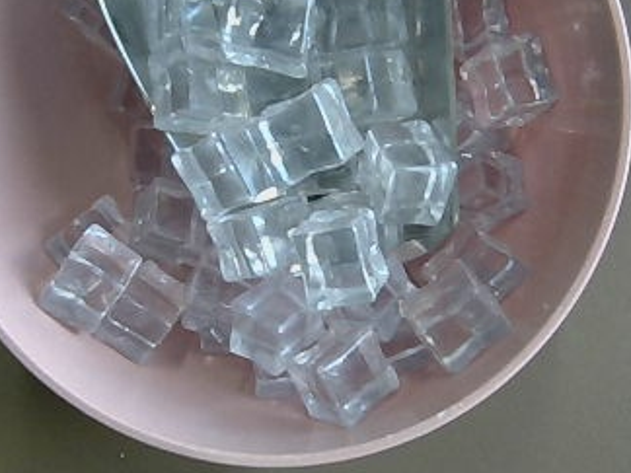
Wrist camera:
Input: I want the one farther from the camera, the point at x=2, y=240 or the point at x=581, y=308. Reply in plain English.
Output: When the point at x=2, y=240 and the point at x=581, y=308 are compared by camera distance, the farther is the point at x=581, y=308.
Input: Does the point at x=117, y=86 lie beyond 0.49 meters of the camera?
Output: No
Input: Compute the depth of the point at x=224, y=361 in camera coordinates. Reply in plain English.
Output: Relative to the camera, the point at x=224, y=361 sits at a depth of 0.309 meters.
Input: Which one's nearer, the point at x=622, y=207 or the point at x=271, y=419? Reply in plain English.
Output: Looking at the point at x=622, y=207 and the point at x=271, y=419, the camera sits closer to the point at x=271, y=419.
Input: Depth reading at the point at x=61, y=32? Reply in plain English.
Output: By my estimate, the point at x=61, y=32 is 0.307 meters from the camera.
